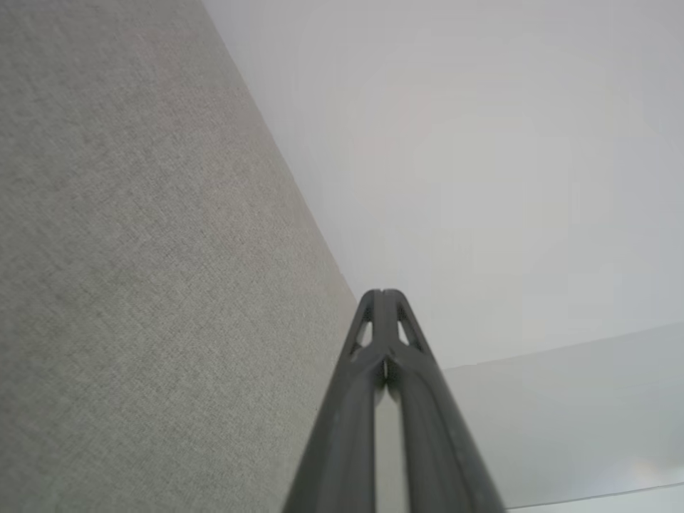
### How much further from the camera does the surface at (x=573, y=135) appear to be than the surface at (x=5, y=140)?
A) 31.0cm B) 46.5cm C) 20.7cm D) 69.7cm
A) 31.0cm

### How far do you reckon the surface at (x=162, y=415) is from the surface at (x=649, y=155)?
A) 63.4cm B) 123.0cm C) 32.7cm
A) 63.4cm

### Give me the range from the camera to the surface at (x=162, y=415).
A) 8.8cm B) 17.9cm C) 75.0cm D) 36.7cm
B) 17.9cm

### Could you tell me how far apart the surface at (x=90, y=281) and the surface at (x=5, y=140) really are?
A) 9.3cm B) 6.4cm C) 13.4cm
B) 6.4cm

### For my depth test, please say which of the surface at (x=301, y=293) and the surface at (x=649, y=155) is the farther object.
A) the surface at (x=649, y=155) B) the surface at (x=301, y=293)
A) the surface at (x=649, y=155)

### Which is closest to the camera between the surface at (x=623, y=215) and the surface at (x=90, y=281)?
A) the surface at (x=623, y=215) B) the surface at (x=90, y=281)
B) the surface at (x=90, y=281)

